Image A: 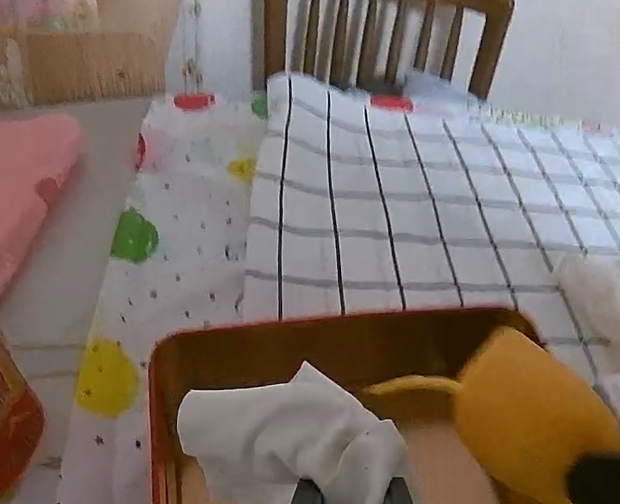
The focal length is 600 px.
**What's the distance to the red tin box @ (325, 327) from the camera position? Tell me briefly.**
Looks like 27.9 cm.

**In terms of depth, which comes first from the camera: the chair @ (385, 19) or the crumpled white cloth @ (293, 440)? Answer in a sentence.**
That's the crumpled white cloth.

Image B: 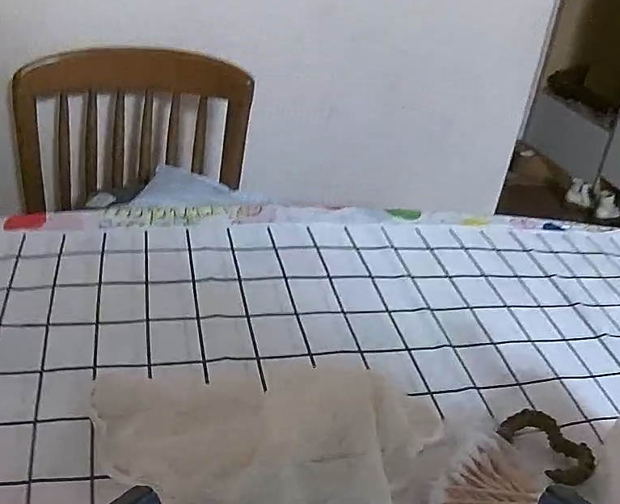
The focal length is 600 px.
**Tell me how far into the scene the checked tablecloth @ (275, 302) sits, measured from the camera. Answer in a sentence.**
It's 48.5 cm away.

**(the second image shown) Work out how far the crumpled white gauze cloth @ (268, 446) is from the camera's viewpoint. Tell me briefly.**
Maybe 31.0 cm.

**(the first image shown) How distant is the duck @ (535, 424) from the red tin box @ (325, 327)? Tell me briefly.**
roughly 12.8 cm

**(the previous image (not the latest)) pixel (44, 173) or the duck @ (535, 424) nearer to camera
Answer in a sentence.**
The duck @ (535, 424) is the nearer one.

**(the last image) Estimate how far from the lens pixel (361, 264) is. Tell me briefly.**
55.0 cm.

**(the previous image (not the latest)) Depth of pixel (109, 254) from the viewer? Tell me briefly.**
Maybe 39.4 cm.

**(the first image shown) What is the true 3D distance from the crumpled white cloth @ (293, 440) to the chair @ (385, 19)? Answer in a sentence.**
It's about 111.1 cm.

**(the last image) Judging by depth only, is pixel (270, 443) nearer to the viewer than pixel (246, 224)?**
Yep.

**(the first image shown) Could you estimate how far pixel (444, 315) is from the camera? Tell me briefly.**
28.8 cm, roughly.

